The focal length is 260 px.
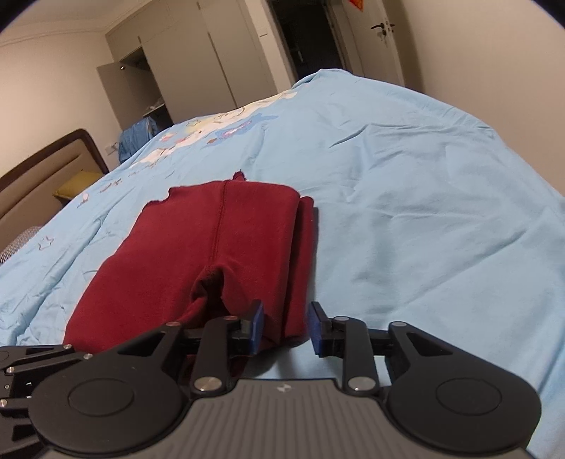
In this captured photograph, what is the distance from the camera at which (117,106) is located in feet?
7.772

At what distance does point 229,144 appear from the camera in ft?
2.218

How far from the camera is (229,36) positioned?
7.029ft

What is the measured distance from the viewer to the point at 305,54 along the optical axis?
3386mm

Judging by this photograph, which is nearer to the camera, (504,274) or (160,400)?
(160,400)

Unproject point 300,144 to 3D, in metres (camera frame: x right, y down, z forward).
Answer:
(0.027, -0.192, 0.478)

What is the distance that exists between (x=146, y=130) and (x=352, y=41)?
9.979 feet

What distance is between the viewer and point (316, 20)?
3025 millimetres

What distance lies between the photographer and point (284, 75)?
96.56 inches

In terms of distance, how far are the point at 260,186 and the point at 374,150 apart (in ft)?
0.614

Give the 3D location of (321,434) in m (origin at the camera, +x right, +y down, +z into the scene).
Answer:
(0.007, 0.037, 0.041)

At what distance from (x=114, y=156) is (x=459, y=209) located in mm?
3163

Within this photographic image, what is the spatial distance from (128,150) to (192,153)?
2328mm

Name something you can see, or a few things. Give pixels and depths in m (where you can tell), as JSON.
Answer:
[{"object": "padded headboard", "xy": [39, 176]}, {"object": "sheet", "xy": [423, 212], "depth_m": 0.223}, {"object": "garment", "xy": [218, 247], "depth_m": 0.210}]

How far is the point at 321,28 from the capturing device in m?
3.112

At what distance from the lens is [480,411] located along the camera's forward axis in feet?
0.120

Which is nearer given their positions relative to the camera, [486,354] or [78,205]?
[486,354]

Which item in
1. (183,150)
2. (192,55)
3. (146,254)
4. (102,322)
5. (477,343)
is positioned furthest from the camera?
(192,55)
